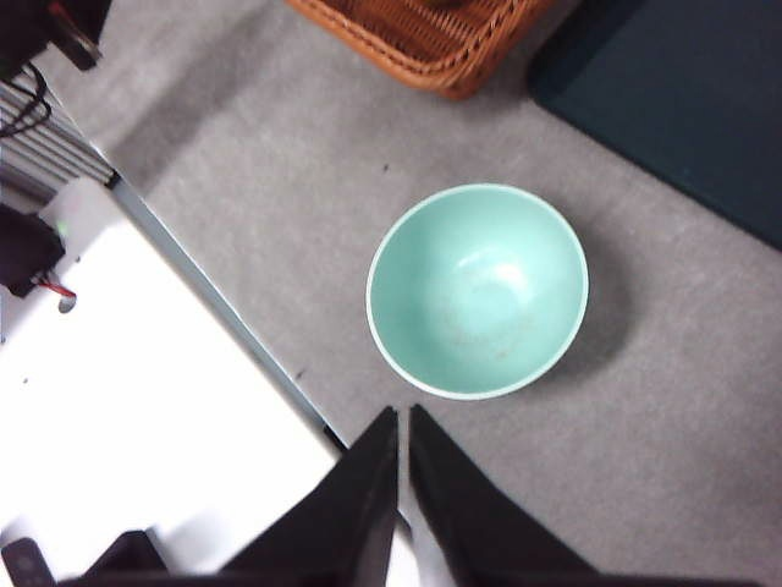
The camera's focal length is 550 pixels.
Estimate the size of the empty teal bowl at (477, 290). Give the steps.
True size ≈ 11.9 cm
Edge pixels: (365, 292), (588, 292)
Size in the image = 588 - 365 = 223 px
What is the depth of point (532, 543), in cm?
7.1
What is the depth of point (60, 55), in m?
0.575
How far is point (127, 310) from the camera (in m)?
0.436
